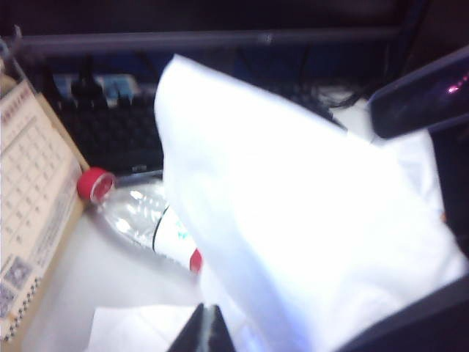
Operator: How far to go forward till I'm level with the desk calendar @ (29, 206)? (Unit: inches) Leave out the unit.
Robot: 5.8
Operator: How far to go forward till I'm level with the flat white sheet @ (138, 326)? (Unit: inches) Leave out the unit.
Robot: 4.3
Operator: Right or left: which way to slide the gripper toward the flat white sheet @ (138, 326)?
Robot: left
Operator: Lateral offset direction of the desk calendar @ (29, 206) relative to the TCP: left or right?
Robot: left
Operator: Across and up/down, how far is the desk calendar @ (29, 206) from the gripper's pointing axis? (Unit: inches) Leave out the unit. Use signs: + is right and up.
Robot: (-6.1, -2.5)
